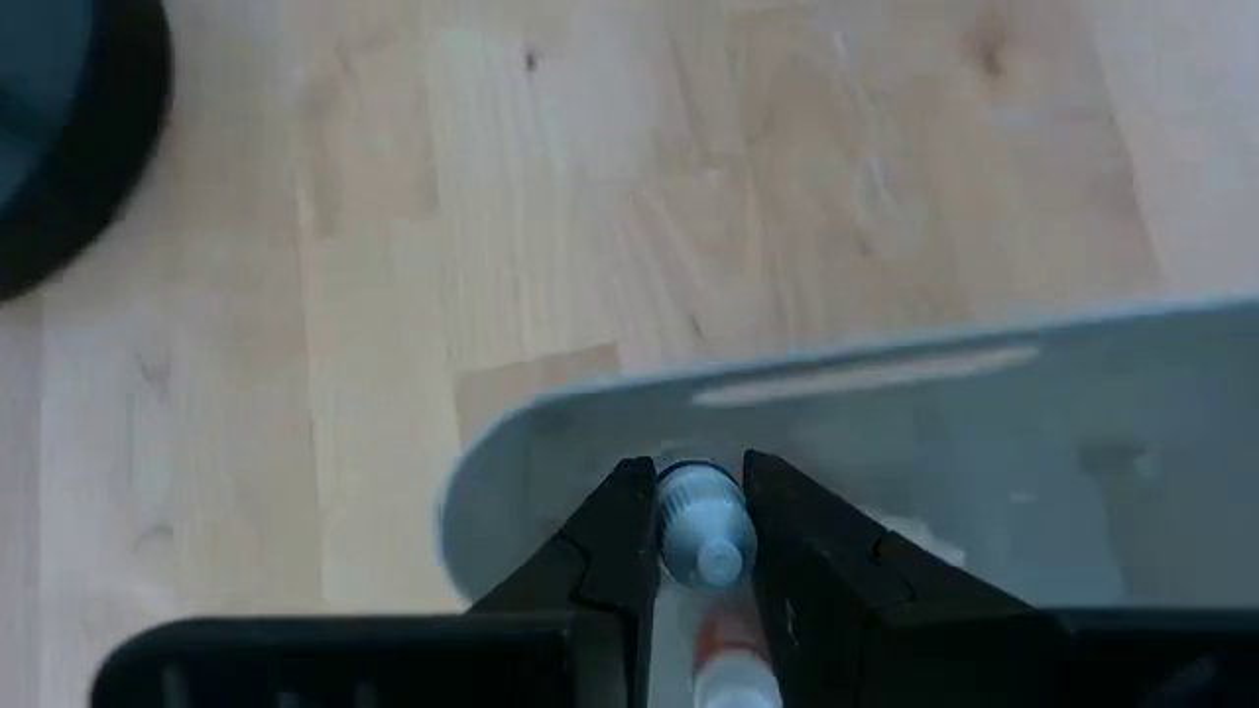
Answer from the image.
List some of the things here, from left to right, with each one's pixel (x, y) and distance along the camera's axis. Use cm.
1. black round container: [85, 83], 18.8 cm
2. grey plastic bin: [1108, 459], 14.7 cm

